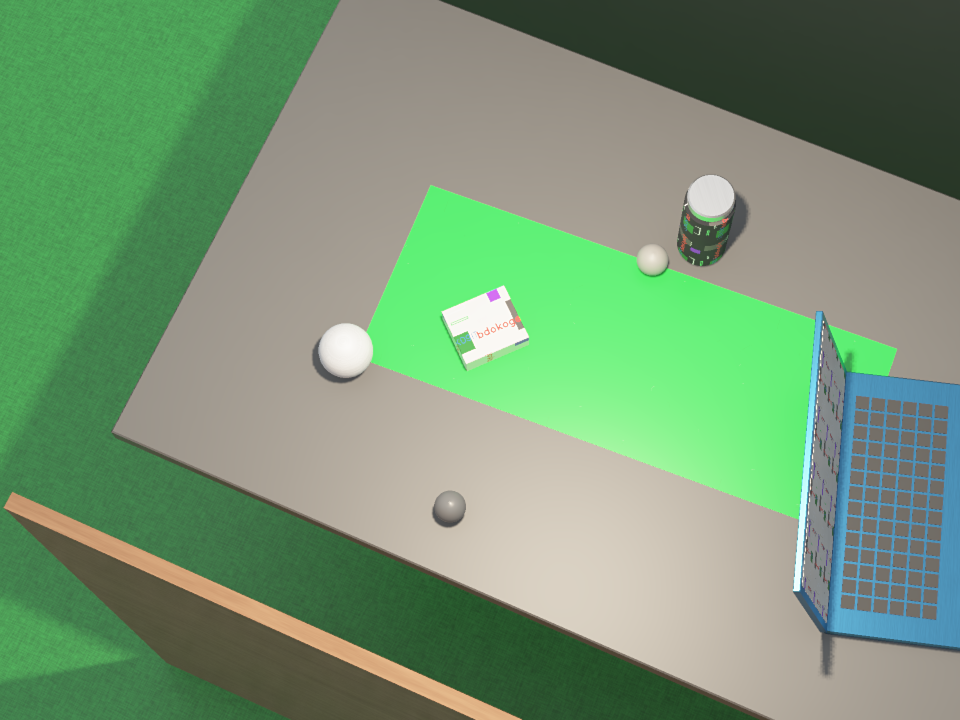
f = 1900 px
<question>Guess how far the ball near column 345, row 350 is from the lens. Use m. Format: JSON</question>
<answer>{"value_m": 2.30}</answer>
<question>What's the range from the camera to the laptop near column 879, row 504 in m? Format: JSON</question>
<answer>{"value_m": 2.27}</answer>
<question>Distance of pixel column 108, row 210 relative to the ball near column 345, row 350 in m? Format: JSON</question>
<answer>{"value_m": 1.17}</answer>
<question>As seen in the photo, which lies farther from the camera: the jar near column 706, row 220 or pixel column 415, row 618? Format: JSON</question>
<answer>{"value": "pixel column 415, row 618"}</answer>
<question>I want to know how far pixel column 194, row 507 is from the camera. Use m. Format: JSON</question>
<answer>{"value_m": 3.15}</answer>
<question>Which object has the greater depth, pixel column 108, row 210 or pixel column 693, row 250? Format: JSON</question>
<answer>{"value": "pixel column 108, row 210"}</answer>
<question>the depth at pixel column 458, row 500 in m? Format: JSON</question>
<answer>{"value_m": 2.26}</answer>
<question>Along the viewing direction, how far away is pixel column 491, row 342 in m? Format: JSON</question>
<answer>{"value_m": 2.33}</answer>
